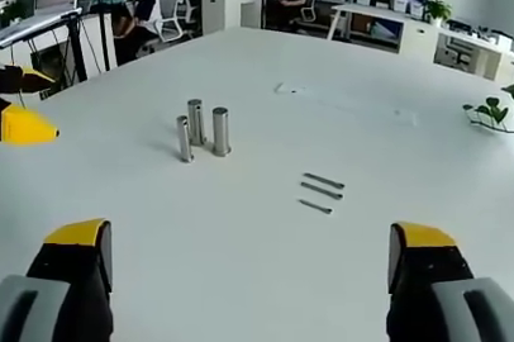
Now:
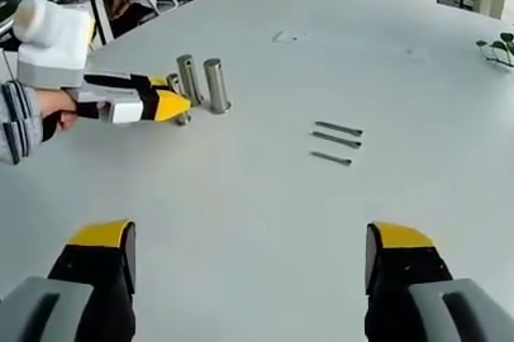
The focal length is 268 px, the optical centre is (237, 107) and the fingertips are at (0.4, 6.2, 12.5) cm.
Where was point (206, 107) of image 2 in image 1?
[209, 148]
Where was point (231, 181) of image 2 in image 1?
[226, 217]
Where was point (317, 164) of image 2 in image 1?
[302, 211]
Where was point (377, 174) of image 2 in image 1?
[356, 223]
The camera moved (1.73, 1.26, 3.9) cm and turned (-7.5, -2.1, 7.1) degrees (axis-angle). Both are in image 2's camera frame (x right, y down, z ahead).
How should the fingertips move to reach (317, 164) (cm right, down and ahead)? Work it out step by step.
Match in image 1: (302, 211)
Lens distortion: small
Without the rotation = (302, 211) rotated by (7.5, 2.1, -7.1) degrees = (320, 164)
Parallax in x = 320 − 317 = 3 px, too small to triangulate
Depth ≈ 23.7 cm
Right of the camera ≈ 7.4 cm
Down from the camera ≈ 5.3 cm
From the fingertips = (right, down, depth) − fingertips = (7.4, 5.3, 23.7) − (0.4, 6.2, 12.5) = (7.0, -0.9, 11.2) cm
Would closing now pinch that exact spot? no
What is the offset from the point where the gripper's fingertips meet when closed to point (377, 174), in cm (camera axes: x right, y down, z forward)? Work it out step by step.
Match in image 1: (356, 223)
Lens distortion: too large to triangulate
Depth ≈ 21.5 cm
Right of the camera ≈ 12.8 cm
Down from the camera ≈ 6.1 cm
From the fingertips = (right, down, depth) − fingertips = (12.8, 6.1, 21.5) − (0.4, 6.2, 12.5) = (12.4, -0.1, 9.0) cm
Would closing now pinch that exact spot? no
